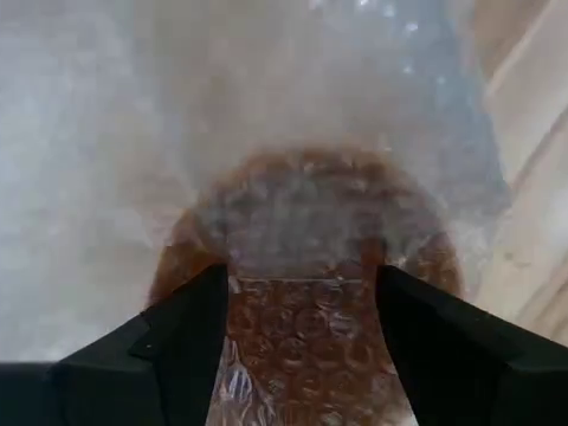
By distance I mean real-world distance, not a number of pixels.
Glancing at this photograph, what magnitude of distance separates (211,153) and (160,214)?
0.124 feet

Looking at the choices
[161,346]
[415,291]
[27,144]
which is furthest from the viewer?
[27,144]

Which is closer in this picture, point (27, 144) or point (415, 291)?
point (415, 291)

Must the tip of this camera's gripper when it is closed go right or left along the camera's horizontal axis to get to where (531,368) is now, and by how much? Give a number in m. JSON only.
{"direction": "right", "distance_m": 0.030}

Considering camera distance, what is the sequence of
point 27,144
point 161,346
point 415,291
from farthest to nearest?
point 27,144 > point 415,291 > point 161,346

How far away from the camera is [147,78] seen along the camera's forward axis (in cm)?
17.1

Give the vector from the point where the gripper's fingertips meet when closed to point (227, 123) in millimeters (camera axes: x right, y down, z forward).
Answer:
(-33, -63, 73)

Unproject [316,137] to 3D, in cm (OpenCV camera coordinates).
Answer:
(1.6, -3.8, 19.5)

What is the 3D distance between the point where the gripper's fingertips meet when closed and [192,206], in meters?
0.09

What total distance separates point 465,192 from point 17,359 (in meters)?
0.24

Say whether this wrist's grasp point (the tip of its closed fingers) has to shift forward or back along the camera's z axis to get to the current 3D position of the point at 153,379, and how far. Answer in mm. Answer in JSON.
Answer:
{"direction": "back", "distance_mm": 54}

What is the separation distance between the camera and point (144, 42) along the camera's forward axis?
0.17m

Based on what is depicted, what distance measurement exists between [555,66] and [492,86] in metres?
0.04

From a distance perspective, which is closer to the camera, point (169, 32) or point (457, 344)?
point (457, 344)

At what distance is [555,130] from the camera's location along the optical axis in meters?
0.23

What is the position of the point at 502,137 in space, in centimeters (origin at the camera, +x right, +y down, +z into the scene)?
(12.4, -4.3, 22.2)

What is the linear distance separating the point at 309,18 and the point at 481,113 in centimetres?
10.9

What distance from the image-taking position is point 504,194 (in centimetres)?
22.7

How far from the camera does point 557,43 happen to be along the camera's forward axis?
0.22m

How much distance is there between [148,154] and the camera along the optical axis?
175mm

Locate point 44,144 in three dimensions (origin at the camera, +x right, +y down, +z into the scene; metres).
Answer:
(-0.105, -0.030, 0.163)

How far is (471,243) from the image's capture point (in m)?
0.23

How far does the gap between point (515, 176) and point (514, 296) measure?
0.07 m

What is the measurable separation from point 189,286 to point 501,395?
6.3 cm

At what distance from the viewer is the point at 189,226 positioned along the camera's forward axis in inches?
7.14

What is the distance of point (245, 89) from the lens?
0.599 feet
